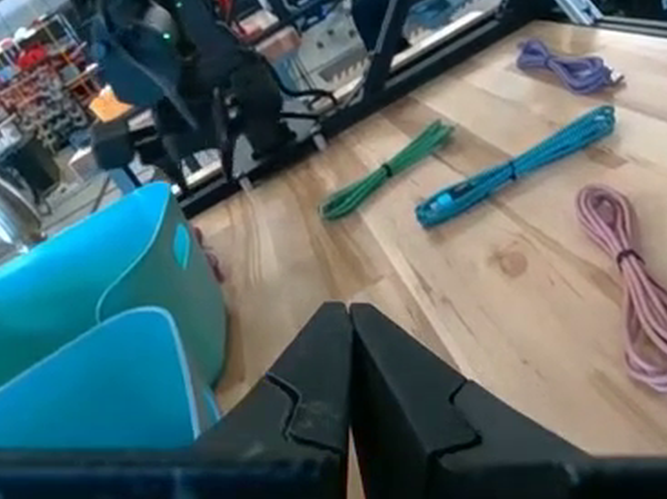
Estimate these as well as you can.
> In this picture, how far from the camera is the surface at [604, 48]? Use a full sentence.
The depth at the surface at [604, 48] is 586 mm.
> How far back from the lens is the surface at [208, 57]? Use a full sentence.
From where the picture was taken, the surface at [208, 57] is about 654 mm away.
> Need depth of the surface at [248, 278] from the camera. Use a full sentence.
Looking through the camera, the surface at [248, 278] is about 549 mm away.
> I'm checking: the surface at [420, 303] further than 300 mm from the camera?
yes
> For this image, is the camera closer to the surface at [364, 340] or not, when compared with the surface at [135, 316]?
yes
